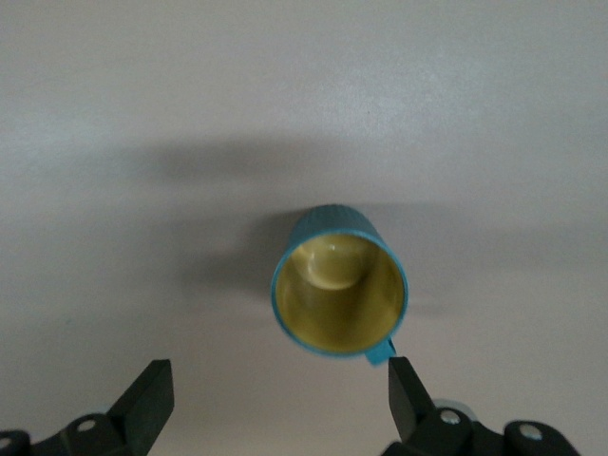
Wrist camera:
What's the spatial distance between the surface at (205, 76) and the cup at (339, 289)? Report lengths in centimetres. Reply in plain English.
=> Best guess: 20.0 cm.
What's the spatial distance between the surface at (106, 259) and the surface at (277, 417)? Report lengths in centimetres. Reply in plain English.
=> Best guess: 21.6 cm.
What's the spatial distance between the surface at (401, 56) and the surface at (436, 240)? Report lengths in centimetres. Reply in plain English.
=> Best guess: 14.7 cm.
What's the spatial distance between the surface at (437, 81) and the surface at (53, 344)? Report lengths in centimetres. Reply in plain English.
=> Best guess: 40.5 cm.
